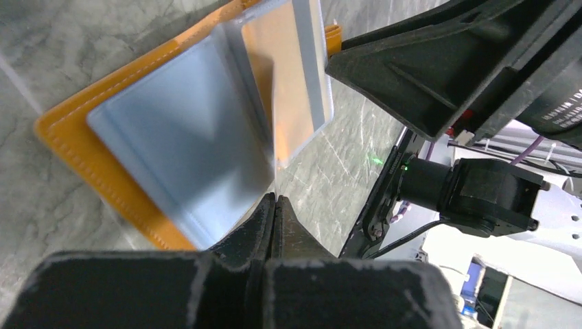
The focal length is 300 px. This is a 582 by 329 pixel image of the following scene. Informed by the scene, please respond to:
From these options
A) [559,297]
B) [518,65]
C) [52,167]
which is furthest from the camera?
[559,297]

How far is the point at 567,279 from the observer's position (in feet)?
6.640

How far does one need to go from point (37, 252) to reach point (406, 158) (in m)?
0.384

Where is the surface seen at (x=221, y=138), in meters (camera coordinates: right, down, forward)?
(-0.035, -0.014, 0.150)

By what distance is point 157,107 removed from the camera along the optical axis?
119 millimetres

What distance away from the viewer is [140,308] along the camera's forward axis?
0.030m

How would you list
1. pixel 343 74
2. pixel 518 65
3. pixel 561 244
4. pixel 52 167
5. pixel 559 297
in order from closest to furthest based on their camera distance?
1. pixel 52 167
2. pixel 518 65
3. pixel 343 74
4. pixel 561 244
5. pixel 559 297

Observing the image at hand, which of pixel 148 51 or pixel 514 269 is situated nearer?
pixel 148 51

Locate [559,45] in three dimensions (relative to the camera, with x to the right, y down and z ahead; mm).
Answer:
(117, -53, 128)

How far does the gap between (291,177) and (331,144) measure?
56 millimetres

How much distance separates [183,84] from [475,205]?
12.85 inches

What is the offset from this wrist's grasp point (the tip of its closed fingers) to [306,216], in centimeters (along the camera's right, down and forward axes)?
(2.0, 2.5, 10.6)

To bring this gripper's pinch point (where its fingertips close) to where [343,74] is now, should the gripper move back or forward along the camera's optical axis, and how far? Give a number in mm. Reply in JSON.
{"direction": "forward", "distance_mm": 37}

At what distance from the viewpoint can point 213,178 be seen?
0.152 meters

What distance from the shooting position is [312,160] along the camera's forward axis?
0.782 ft

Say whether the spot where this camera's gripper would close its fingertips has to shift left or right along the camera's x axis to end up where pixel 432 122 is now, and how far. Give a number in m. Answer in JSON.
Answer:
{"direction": "right", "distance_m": 0.091}

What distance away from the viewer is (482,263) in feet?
7.459

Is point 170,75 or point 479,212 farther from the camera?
point 479,212

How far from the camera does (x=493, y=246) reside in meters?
2.202

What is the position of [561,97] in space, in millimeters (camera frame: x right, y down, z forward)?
(134, -34, 145)

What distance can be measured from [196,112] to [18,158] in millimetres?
64

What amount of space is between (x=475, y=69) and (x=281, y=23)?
10.3 cm

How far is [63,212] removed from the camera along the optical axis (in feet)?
0.358

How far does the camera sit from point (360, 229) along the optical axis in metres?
0.368

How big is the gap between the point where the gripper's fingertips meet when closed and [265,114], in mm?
49

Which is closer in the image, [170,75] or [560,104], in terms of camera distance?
[170,75]

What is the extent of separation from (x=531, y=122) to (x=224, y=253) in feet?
0.605
